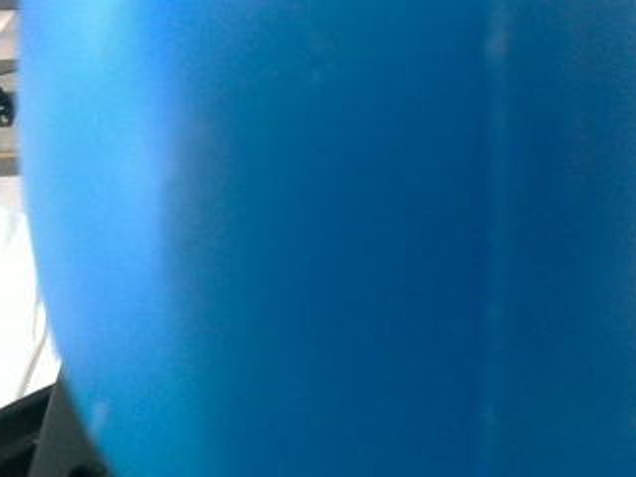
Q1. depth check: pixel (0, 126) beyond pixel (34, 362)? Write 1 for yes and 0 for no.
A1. 1

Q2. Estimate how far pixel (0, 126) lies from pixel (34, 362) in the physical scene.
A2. 134.9 cm

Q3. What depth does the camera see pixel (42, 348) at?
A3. 33.4 cm

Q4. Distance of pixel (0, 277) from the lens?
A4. 33.8 cm

